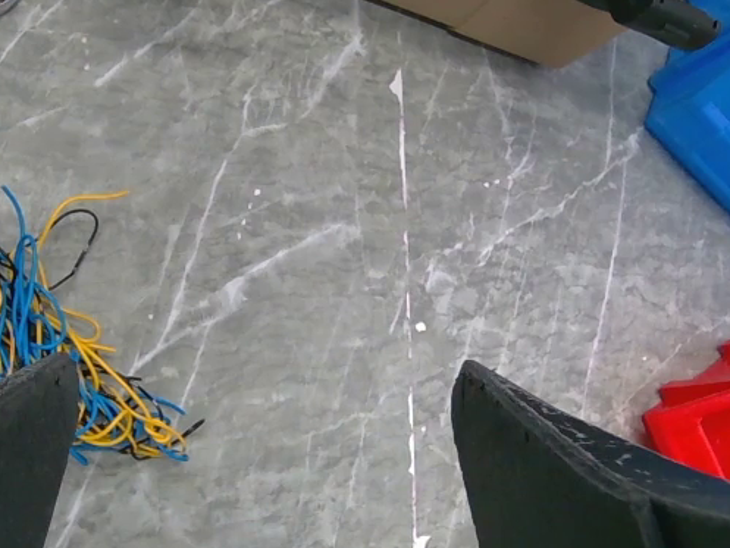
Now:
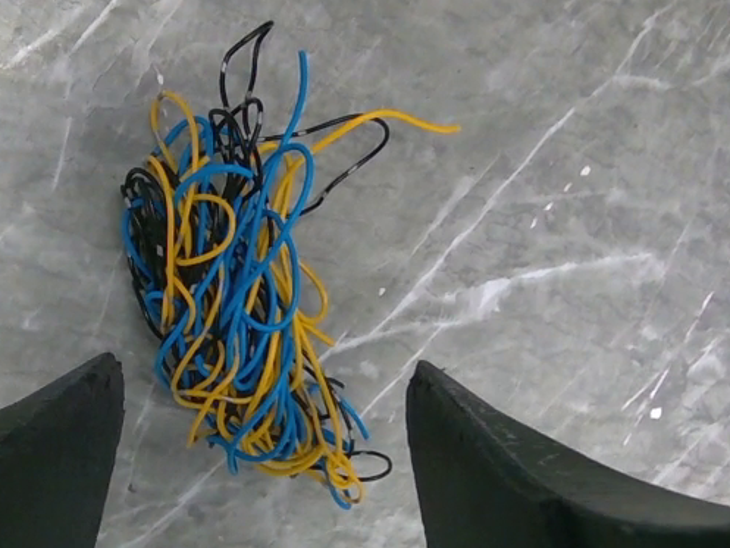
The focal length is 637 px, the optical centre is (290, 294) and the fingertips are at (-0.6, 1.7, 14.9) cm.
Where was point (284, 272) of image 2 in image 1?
[53, 315]
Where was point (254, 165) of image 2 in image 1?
[4, 259]
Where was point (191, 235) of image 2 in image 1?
out of view
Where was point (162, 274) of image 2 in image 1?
out of view
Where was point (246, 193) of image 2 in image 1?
[10, 278]
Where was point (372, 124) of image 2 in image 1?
[83, 215]
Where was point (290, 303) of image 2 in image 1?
[68, 333]
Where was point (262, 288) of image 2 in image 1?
[42, 328]
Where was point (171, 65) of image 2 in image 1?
out of view
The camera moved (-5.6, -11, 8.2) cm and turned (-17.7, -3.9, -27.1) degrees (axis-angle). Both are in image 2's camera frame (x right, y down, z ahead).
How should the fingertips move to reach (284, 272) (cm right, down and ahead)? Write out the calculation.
Same point in image 1: (53, 315)
Lens distortion: small
Without the rotation = (53, 315) rotated by (17.7, 3.9, 27.1) degrees = (151, 15)
Parallax in y = 15 - 272 = -257 px
Pixels from centre = 15 - 294 = -279 px
Depth = (focal length * move down - pixels from centre * move ahead) / parallax = (637 * (-11) - (-279) * 8.2) / (-257) = (-7007 - (-2287.8)) / (-257) = -4719.2 / (-257) = 18.4 cm
Right of the camera = (x - centre x) * depth / focal length = (284 - 290) * 18.4 / 637 = -0.2 cm
Down from the camera = (y - centre y) * depth / focal length = (272 - 294) * 18.4 / 637 = -0.6 cm
From the fingertips = (right, down, depth) - fingertips = (-0.2, -0.6, 18.4) - (-0.6, 1.7, 14.9) = (0.4, -2.3, 3.5) cm
Between the fingers? no
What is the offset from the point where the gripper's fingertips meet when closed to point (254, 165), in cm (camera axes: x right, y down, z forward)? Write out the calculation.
Same point in image 1: (4, 259)
Lens distortion: small
Without the rotation = (4, 259) rotated by (17.7, 3.9, 27.1) degrees = (126, -68)
Parallax in y = -68 - 165 = -233 px
Pixels from centre = -68 - 294 = -362 px
Depth = (focal length * move down - pixels from centre * move ahead) / parallax = (637 * (-11) - (-362) * 8.2) / (-233) = (-7007 - (-2968.4)) / (-233) = -4038.6 / (-233) = 17.3 cm
Right of the camera = (x - centre x) * depth / focal length = (254 - 290) * 17.3 / 637 = -1.0 cm
Down from the camera = (y - centre y) * depth / focal length = (165 - 294) * 17.3 / 637 = -3.5 cm
From the fingertips = (right, down, depth) - fingertips = (-1.0, -3.5, 17.3) - (-0.6, 1.7, 14.9) = (-0.4, -5.2, 2.4) cm
Between the fingers? no
